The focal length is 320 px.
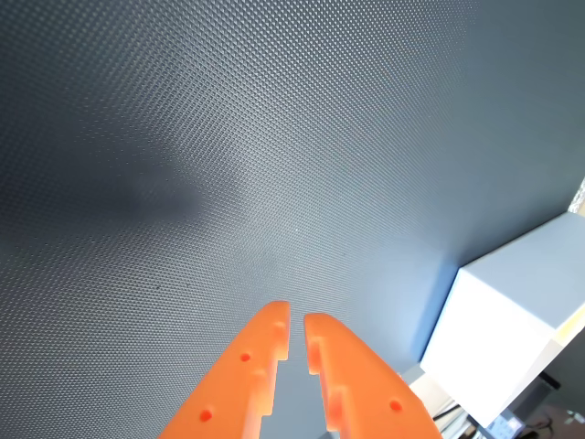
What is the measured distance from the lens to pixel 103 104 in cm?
11.0

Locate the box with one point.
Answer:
[513,321]

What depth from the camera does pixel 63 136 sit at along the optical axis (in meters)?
0.109

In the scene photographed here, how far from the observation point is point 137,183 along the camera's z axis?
0.421 ft

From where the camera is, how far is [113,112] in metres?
0.113

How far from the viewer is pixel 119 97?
0.366 feet

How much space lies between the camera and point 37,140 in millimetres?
105

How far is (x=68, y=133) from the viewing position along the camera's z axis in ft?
0.357

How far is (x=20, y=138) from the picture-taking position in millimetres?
103
